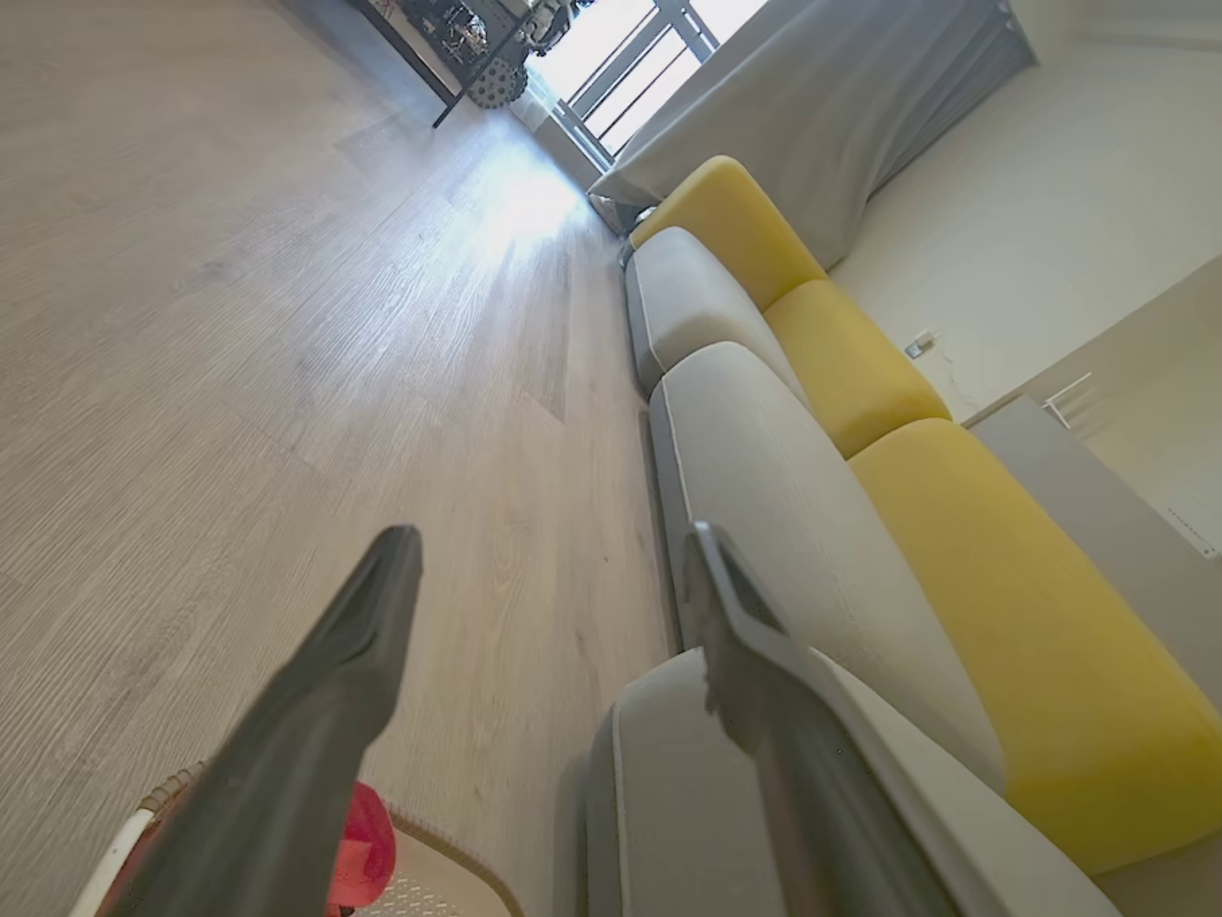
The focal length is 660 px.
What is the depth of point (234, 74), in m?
1.25
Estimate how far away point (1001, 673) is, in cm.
124.0
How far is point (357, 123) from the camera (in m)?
1.57
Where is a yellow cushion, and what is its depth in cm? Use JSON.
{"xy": [1128, 783], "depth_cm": 103.0}
